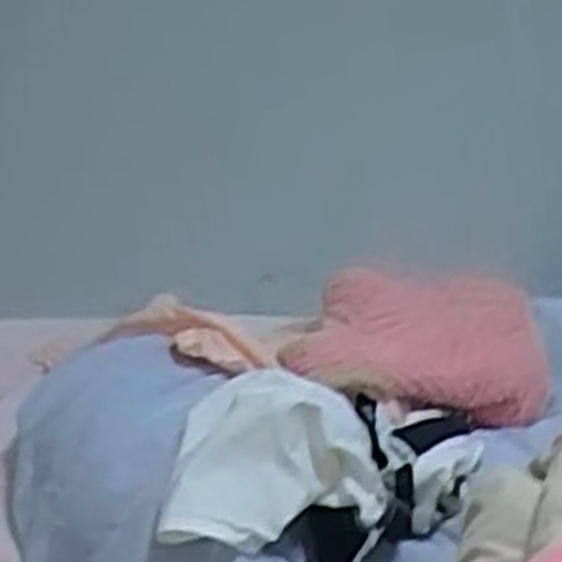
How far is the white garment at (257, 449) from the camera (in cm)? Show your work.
Endpoints: (167, 490), (387, 490)
Real span: about 20.0 cm
Span in pixels = 387 - 167 = 220 px
Focal length: about 1080 px
Depth = focal length * real span / span in pixels = 1080 * 20.0 / 220 = 98.2 cm
